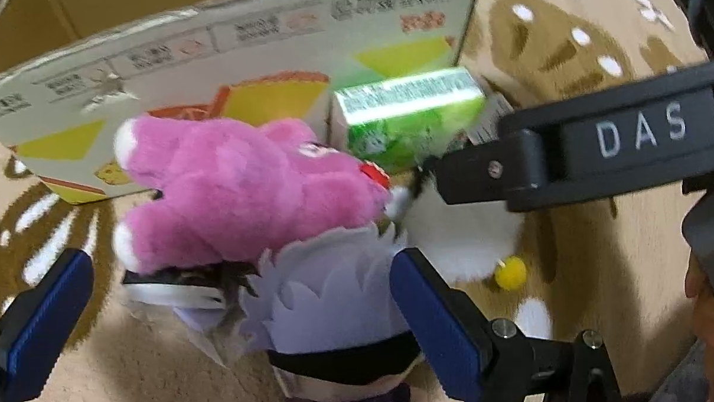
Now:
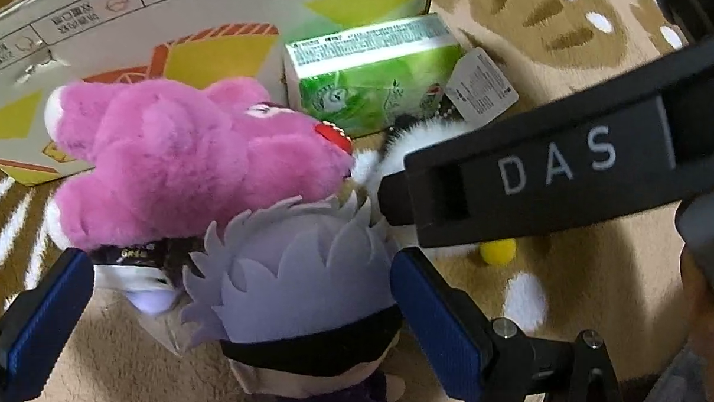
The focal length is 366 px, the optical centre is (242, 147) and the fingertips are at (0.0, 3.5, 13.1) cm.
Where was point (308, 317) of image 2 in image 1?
[345, 333]
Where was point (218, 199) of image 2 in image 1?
[275, 228]
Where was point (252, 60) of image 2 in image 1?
[302, 103]
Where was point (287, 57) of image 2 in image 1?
[335, 103]
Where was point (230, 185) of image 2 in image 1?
[285, 215]
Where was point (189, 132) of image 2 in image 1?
[258, 168]
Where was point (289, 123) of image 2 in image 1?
[337, 163]
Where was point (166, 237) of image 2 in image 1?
[225, 260]
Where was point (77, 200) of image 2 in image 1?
[149, 224]
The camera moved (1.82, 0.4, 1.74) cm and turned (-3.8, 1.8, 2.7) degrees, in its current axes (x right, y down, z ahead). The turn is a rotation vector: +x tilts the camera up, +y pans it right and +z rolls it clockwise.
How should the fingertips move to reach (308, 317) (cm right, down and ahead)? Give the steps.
Match in image 1: (345, 333)
Lens distortion: too large to triangulate
Estimated depth ≈ 9.4 cm
Right of the camera ≈ 1.9 cm
Down from the camera ≈ 4.8 cm
Offset = (right, down, depth) - fingertips = (1.9, 4.8, 9.4) - (0.0, 3.5, 13.1) = (1.9, 1.3, -3.7) cm
If I closed now, would that point be between the fingertips? maybe
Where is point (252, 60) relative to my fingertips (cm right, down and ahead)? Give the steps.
Match in image 1: (302, 103)
Lens distortion: small
Corrected for the turn = (302, 103) rotated by (3.8, -1.8, -2.7) degrees = (288, 76)
Disparity in x = 288 - 252 = 36 px
Pixels from centre = 288 - 242 = 46 px
Depth = (focal length * move right - pixels from centre * move ahead) / disparity = (366 * 1.82 - 46 * 1.74) / 36 = (666.12 - 80.04) / 36 = 586.08 / 36 = 16.3 cm
Right of the camera = (x - centre x) * depth / focal length = (252 - 242) * 16.3 / 366 = 0.4 cm
Down from the camera = (y - centre y) * depth / focal length = (60 - 147) * 16.3 / 366 = -3.9 cm
Offset = (right, down, depth) - fingertips = (0.4, -3.9, 16.3) - (0.0, 3.5, 13.1) = (0.4, -7.4, 3.2) cm
If I closed now, would that point be between the fingertips? no
